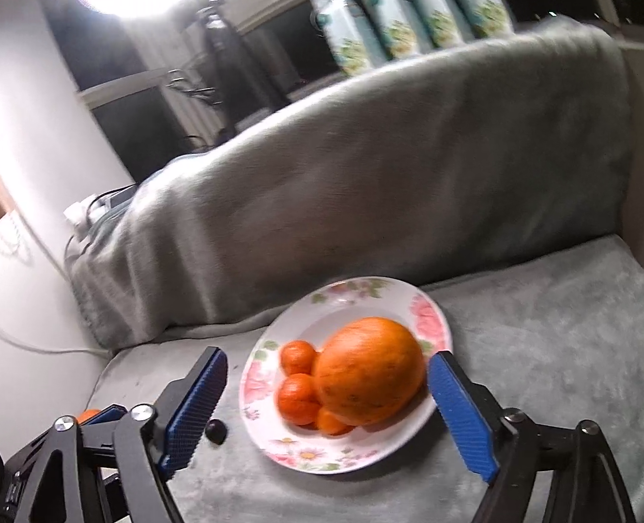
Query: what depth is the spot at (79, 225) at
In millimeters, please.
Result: 347
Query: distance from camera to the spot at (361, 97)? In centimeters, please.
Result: 18.8
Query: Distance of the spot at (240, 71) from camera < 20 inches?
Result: yes
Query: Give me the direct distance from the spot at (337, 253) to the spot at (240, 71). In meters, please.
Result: 0.229
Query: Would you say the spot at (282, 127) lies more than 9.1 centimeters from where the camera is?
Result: yes
